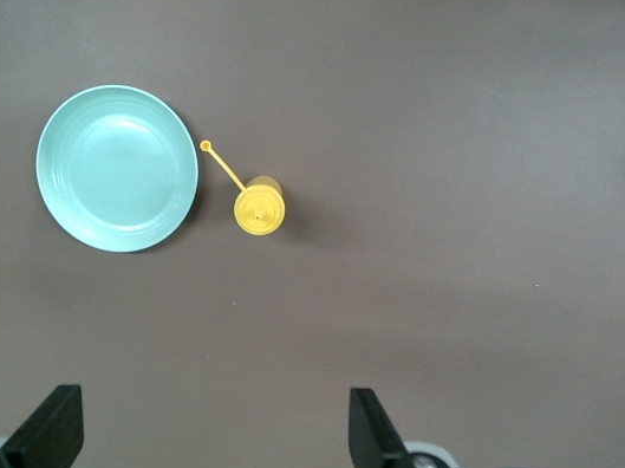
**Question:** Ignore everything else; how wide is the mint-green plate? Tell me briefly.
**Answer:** Roughly 20.0cm.

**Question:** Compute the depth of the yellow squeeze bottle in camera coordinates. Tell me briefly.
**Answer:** 42.1cm.

